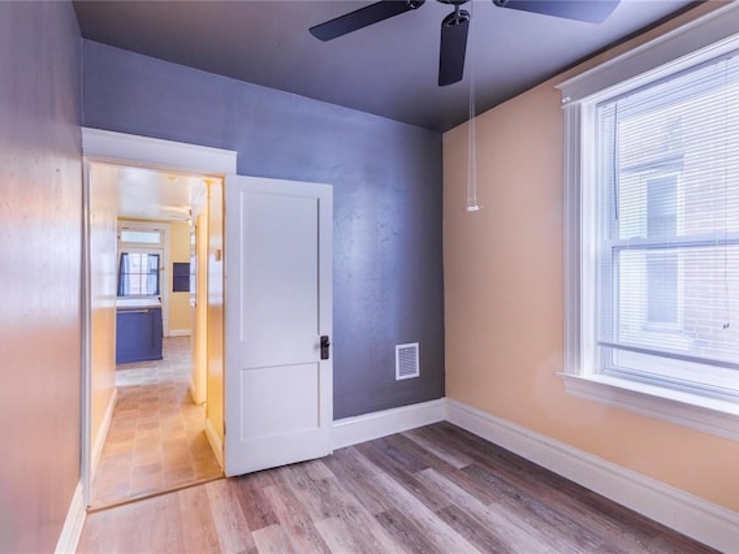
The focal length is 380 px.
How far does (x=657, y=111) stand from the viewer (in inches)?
86.8

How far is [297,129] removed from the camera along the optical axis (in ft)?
9.81

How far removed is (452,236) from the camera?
143 inches

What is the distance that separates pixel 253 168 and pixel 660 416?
3.02 meters

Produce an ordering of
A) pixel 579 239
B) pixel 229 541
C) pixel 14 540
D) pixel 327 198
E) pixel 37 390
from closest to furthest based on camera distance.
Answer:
1. pixel 14 540
2. pixel 37 390
3. pixel 229 541
4. pixel 579 239
5. pixel 327 198

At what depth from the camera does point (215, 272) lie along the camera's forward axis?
9.86 ft

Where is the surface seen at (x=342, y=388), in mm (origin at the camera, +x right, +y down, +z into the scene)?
(-218, 921, 3170)

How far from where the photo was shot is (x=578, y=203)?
252 centimetres

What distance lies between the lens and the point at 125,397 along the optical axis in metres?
4.46

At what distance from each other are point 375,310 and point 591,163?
1.95 m

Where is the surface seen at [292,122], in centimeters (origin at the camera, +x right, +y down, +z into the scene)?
(-60, -119, 297)

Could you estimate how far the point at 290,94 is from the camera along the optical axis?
2957 millimetres

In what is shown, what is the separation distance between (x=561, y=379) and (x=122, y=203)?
7.21 m

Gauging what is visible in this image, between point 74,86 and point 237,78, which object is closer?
point 74,86

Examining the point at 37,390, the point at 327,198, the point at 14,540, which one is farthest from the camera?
the point at 327,198

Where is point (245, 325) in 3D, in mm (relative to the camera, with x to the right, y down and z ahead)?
(-871, 344, 2707)

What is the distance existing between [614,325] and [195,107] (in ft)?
10.3

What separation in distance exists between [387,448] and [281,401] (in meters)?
0.96

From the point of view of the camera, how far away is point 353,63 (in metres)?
2.54

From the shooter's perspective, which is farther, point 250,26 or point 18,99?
point 250,26

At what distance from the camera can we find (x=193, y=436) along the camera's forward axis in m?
3.37

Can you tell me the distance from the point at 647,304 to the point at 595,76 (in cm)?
146

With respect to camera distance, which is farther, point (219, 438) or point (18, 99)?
point (219, 438)
